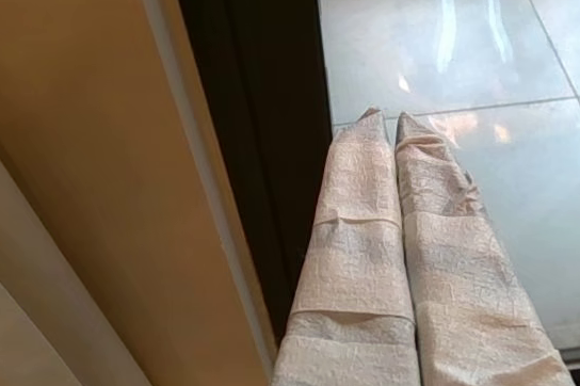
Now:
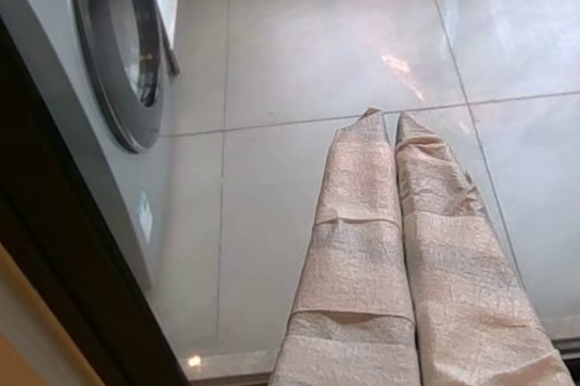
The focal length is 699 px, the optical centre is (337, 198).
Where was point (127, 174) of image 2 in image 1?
hidden
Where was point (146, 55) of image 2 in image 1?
hidden
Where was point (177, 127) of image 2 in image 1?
hidden
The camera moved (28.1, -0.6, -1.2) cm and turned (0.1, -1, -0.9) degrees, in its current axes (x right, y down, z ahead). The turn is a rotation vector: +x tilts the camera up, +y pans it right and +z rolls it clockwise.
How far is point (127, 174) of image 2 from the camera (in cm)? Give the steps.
Match in image 1: hidden, so can't triangulate
Depth ≈ 116.7 cm
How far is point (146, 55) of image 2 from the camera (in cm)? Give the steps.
Match in image 1: hidden, so can't triangulate
Depth ≈ 133.2 cm
